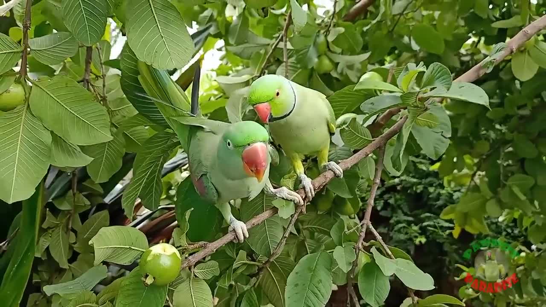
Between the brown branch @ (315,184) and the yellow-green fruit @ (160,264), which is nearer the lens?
The yellow-green fruit
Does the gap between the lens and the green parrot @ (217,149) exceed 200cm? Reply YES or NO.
NO
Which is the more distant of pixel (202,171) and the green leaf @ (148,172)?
The green leaf @ (148,172)
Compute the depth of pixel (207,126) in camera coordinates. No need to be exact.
69cm
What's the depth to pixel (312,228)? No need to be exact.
89cm
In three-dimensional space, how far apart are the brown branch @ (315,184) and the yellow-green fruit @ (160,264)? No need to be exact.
25cm
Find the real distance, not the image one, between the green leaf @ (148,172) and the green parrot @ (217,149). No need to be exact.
17cm
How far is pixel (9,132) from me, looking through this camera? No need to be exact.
66cm
